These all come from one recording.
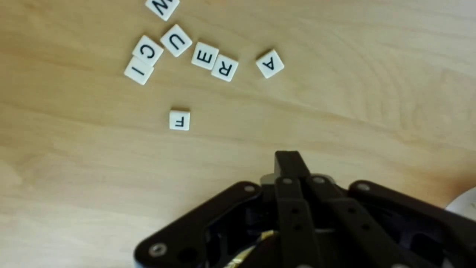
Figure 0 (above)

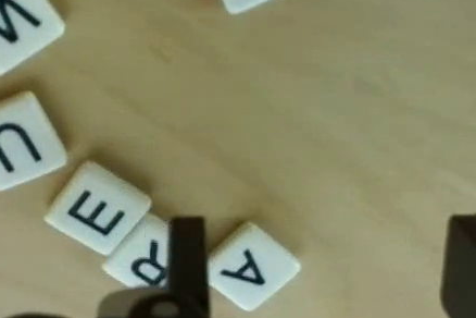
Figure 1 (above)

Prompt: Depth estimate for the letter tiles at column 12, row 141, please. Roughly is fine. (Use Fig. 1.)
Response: The depth is 17 centimetres.

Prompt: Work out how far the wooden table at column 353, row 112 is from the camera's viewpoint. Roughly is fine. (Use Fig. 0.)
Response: Around 27 centimetres.

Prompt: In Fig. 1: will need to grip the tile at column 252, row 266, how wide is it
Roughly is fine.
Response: Around 2 centimetres, I'd say.

